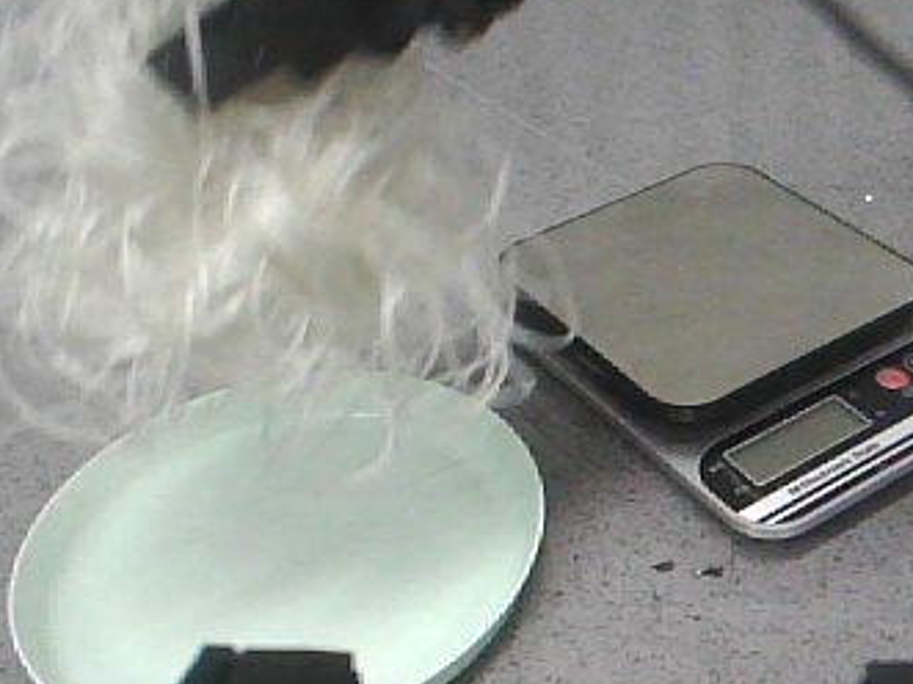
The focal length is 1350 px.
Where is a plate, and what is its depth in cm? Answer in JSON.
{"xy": [285, 547], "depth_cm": 48.6}
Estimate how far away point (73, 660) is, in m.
0.441
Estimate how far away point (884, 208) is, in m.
0.648
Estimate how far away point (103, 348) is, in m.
0.361
